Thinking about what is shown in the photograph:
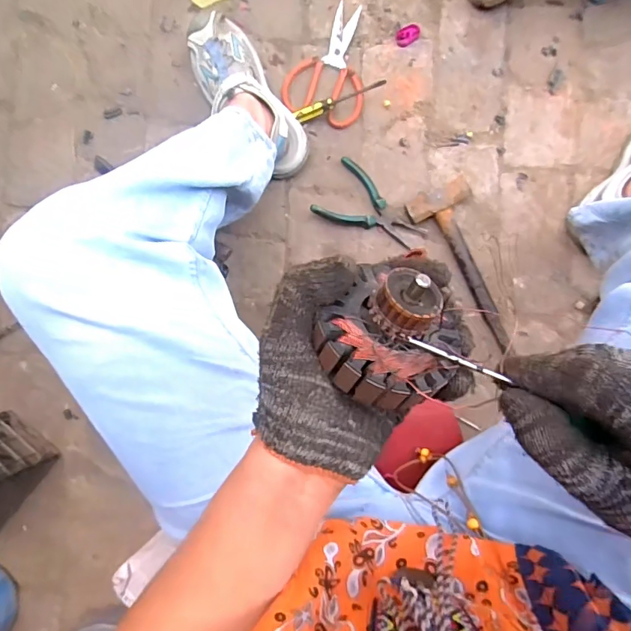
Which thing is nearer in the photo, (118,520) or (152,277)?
(152,277)

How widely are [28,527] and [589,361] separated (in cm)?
88.6

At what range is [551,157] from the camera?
748 millimetres

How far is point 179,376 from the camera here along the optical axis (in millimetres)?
381

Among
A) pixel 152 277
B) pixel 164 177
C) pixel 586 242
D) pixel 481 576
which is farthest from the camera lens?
pixel 586 242

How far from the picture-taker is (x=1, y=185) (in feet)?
2.447

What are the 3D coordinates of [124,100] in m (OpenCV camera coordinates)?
(-0.315, -0.355, 0.758)

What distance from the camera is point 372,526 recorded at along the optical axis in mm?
364

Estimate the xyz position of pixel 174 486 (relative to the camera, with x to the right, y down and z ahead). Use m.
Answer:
(-0.120, 0.146, 0.390)

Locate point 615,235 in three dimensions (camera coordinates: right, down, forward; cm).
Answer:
(40.0, -10.6, 61.1)

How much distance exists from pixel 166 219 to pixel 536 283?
602mm

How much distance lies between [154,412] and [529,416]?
0.287m

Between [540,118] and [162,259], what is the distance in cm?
66.5

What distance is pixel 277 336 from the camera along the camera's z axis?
219 millimetres

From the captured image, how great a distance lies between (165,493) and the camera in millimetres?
394

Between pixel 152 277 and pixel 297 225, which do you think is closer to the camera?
pixel 152 277

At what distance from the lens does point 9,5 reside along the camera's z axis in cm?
74.0

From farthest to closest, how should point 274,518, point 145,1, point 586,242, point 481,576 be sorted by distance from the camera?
point 145,1
point 586,242
point 481,576
point 274,518

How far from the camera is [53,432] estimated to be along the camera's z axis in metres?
0.761

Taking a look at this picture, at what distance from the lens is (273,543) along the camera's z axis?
24.8cm

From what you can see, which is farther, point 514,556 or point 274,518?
point 514,556

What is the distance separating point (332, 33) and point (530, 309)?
1.819ft

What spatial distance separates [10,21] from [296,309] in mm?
859
